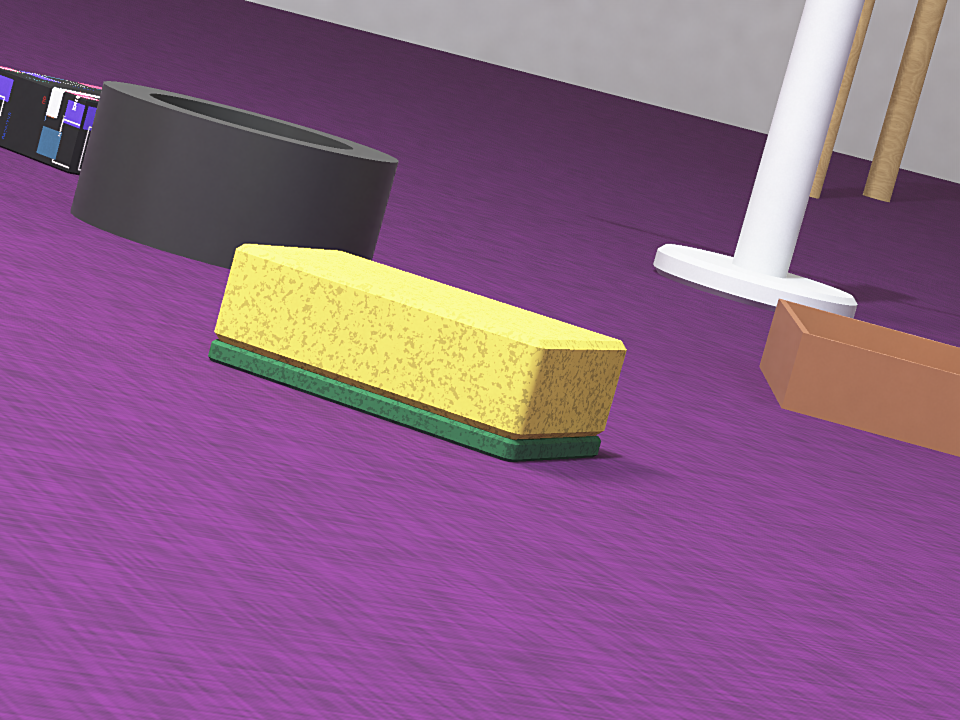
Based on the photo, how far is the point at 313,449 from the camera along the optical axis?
0.815 meters

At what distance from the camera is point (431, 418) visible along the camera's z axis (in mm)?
890

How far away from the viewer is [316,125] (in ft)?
6.814

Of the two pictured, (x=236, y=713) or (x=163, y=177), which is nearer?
(x=236, y=713)

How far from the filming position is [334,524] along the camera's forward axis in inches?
28.42

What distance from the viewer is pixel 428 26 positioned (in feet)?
14.127

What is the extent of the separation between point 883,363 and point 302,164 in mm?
220

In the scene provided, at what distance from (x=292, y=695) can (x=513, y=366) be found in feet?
1.091

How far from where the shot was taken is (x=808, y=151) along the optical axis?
1.635 metres

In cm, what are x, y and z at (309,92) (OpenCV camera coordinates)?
(-12.5, -19.6, 243.8)

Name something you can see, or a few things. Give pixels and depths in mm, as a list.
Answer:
- sponge [417,353]: 892 mm

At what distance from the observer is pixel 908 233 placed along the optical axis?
2797mm

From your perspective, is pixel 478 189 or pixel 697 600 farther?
pixel 478 189

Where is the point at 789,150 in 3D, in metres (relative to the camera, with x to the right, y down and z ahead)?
(0.152, -0.103, 1.634)

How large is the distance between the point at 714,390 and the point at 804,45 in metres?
0.476

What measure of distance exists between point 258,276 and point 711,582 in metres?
0.190

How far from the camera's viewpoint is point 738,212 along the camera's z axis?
2404 mm

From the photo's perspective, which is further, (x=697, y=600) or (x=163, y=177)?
(x=163, y=177)
